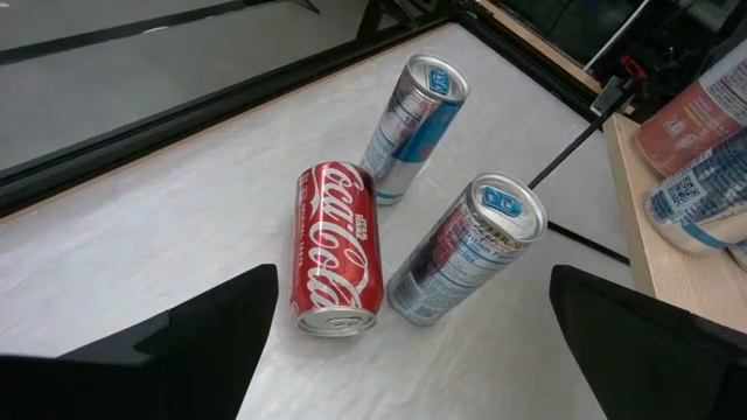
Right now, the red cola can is 14.2 cm from the gripper tips.
